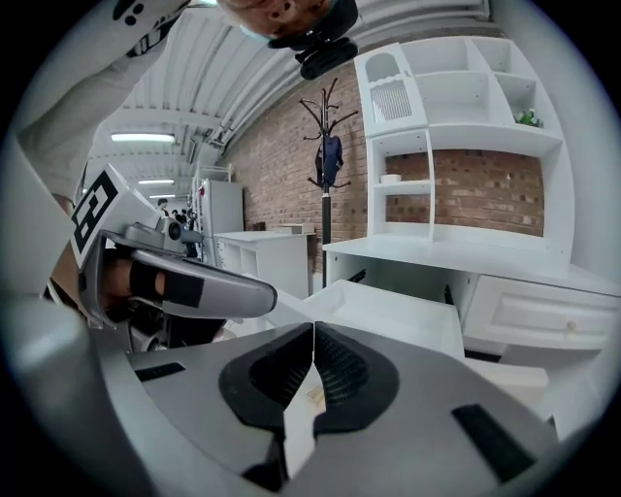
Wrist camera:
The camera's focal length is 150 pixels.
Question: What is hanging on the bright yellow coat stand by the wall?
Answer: The coat stand is black rather than yellow, and a dark blue item is hanging on it.

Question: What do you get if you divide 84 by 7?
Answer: Dividing 84 by 7 gives 12.

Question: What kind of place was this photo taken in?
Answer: It was taken indoors, in a large room with a brick wall, a white ceiling and white furniture.

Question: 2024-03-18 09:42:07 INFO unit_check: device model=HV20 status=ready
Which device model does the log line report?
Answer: The log line reports the device model as HV20.

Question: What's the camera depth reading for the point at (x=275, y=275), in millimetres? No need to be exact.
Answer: Estimated at 1102 mm.

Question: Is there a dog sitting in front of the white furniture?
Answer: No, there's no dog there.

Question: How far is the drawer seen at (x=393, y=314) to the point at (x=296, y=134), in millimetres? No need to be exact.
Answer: About 1663 mm, straight-line.

